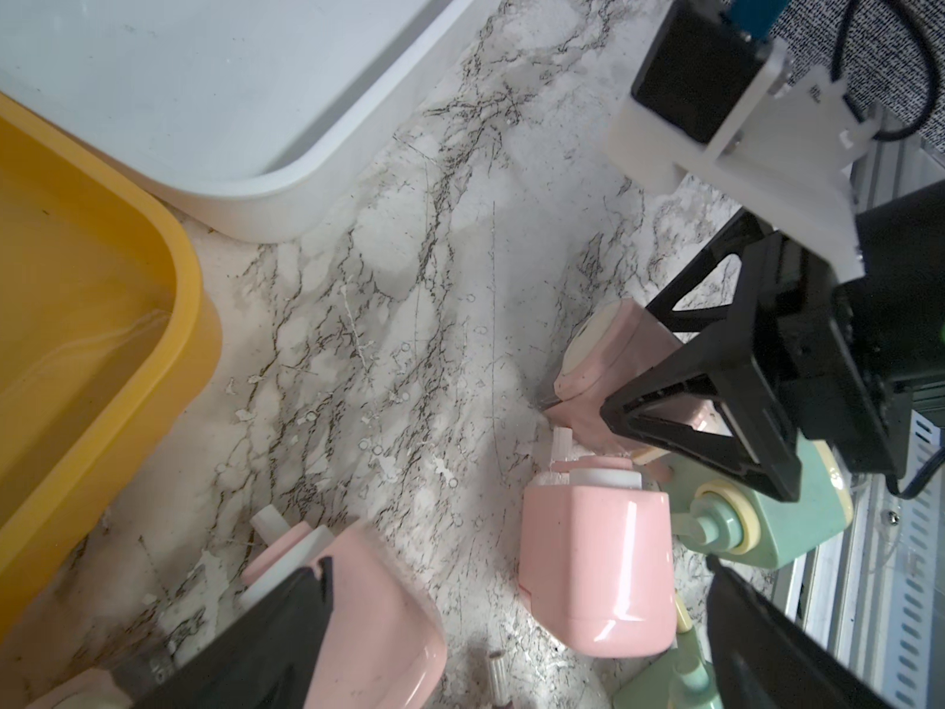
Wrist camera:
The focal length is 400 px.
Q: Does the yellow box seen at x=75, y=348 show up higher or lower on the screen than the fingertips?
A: The yellow box seen at x=75, y=348 is higher in the 2D image.
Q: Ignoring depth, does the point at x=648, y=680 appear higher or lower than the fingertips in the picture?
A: In the picture, the point at x=648, y=680 appears lower than the fingertips.
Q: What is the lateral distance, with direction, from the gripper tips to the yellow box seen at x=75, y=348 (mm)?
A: 211mm to the left, more or less.
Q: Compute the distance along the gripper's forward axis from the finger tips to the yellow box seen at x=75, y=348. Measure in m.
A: It's 0.113m.
